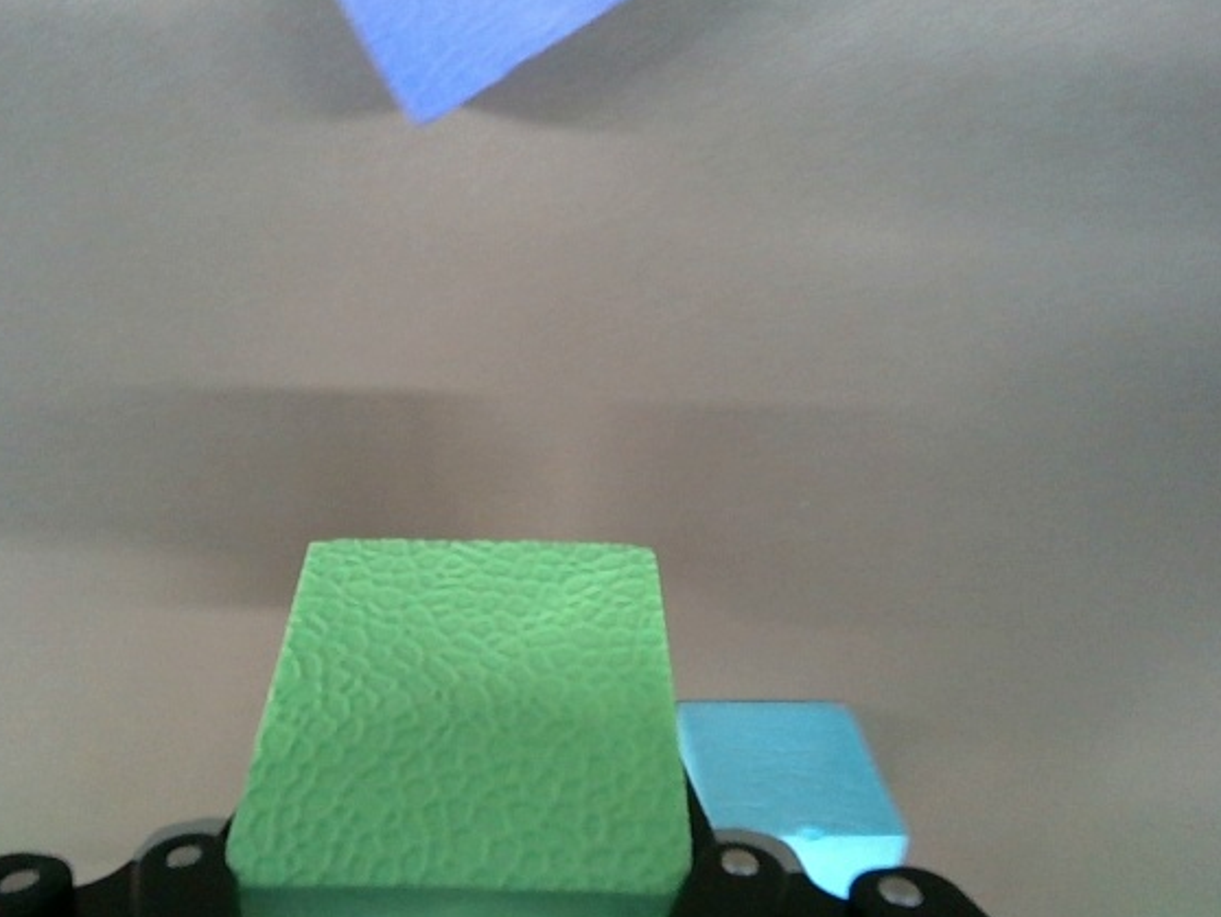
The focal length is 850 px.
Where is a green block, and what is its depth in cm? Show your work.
Position in the image: (458, 817)
Opposite edges: (250, 769), (681, 769)
Span in the image = 681 - 250 = 431 px
Actual span ≈ 5.8 cm
Depth = focal length · actual span / span in the image = 850 · 5.8 / 431 = 11.4 cm
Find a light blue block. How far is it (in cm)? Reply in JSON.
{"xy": [780, 769], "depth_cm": 26.8}
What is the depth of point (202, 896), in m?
0.102
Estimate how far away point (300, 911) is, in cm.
10.5
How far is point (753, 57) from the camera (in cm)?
19.8
